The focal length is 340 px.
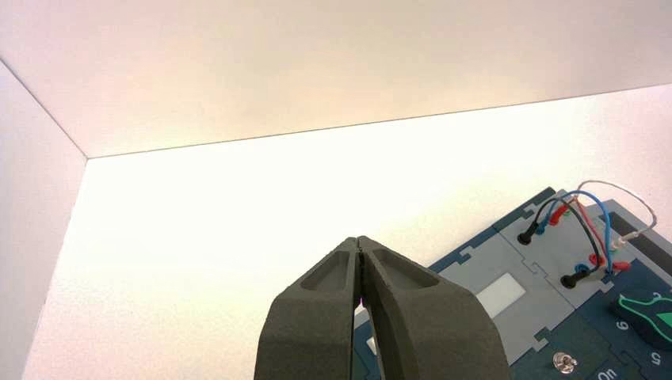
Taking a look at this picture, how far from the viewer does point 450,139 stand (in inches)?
22.24

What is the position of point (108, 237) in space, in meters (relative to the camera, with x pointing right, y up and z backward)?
(-0.311, -0.061, -0.469)

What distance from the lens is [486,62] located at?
0.523 metres

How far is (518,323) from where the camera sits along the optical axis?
32.0 cm

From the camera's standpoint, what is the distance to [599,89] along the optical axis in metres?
0.616

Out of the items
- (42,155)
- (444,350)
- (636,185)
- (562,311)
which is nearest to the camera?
(444,350)

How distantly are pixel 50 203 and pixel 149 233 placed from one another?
132 mm

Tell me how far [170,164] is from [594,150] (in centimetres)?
67.9

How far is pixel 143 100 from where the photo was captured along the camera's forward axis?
47.5 cm

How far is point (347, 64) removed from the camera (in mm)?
484

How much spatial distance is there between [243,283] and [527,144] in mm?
488

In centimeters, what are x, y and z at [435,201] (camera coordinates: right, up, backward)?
(14.5, -1.2, -49.8)

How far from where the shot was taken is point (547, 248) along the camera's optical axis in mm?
362

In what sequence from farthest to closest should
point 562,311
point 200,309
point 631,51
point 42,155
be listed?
point 631,51 > point 42,155 > point 200,309 > point 562,311

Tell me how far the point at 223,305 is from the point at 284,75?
1.034 feet

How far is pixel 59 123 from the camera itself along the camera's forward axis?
485mm

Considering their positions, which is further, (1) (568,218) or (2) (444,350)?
(1) (568,218)

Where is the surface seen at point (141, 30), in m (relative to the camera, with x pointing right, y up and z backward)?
(-0.229, 0.192, -0.401)

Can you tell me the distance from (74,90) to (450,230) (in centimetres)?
53.7

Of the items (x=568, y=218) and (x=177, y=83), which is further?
(x=177, y=83)

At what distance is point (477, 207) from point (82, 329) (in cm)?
53.0

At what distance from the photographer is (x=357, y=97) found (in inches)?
21.11

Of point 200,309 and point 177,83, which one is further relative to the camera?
point 177,83
